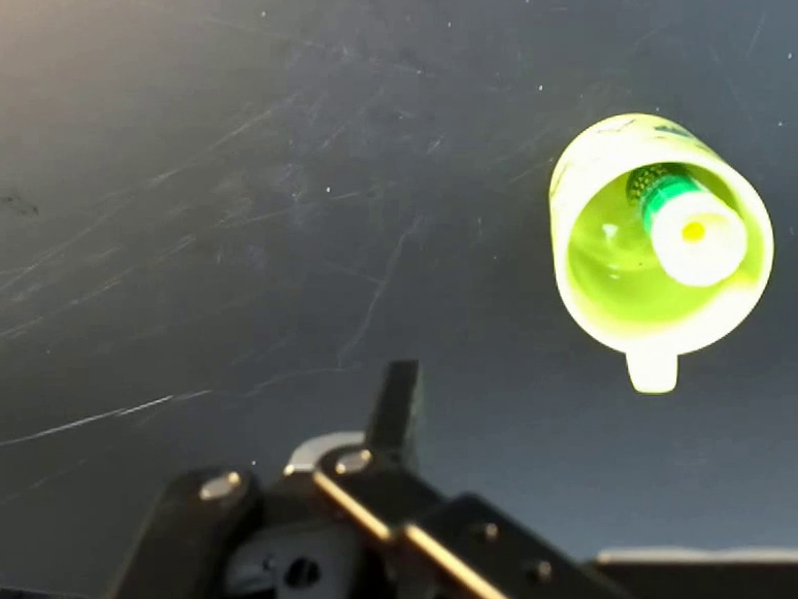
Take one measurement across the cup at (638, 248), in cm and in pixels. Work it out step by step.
True span ≈ 8.7 cm
Edge pixels: (571, 316), (726, 162)
Span in the image = √((726 - 571)² + (316 - 162)²) = 218 px
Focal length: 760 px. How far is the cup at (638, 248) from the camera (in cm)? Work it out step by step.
Distance from the camera = focal length · true span / span in the image = 760 · 8.7 / 218 = 30.3 cm
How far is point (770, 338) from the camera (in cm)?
41.7
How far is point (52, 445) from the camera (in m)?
0.466
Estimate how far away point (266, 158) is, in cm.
38.8
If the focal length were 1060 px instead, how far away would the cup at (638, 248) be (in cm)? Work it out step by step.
Distance from the camera = focal length · true span / span in the image = 1060 · 8.7 / 218 = 42.3 cm
